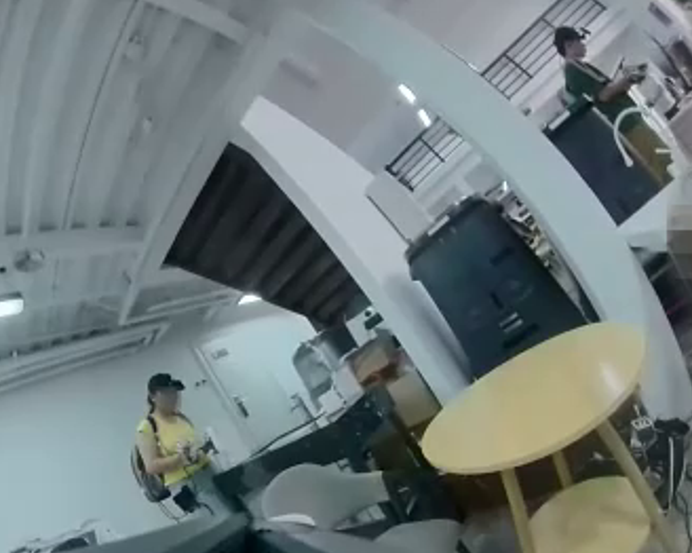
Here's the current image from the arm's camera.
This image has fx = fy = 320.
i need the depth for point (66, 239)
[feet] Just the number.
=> 5.6
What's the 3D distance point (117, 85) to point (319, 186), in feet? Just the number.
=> 4.4
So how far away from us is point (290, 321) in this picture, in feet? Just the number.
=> 17.7
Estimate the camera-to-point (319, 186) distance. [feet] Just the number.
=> 7.0
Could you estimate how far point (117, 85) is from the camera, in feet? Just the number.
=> 4.6
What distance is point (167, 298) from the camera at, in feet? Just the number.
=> 10.2
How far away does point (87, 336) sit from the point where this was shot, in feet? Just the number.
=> 8.7
